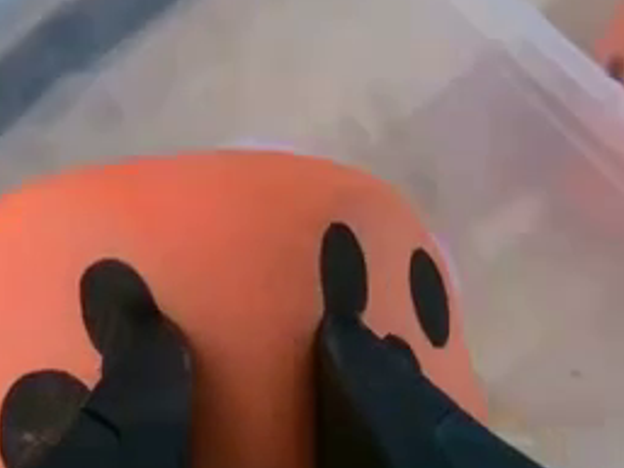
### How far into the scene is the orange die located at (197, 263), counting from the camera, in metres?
0.097m

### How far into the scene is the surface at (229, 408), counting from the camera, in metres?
0.089m

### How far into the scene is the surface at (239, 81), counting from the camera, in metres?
0.304m

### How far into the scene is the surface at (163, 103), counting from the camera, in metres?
0.299m

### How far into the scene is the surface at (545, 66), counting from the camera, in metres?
0.159m

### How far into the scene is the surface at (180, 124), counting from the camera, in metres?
0.298m

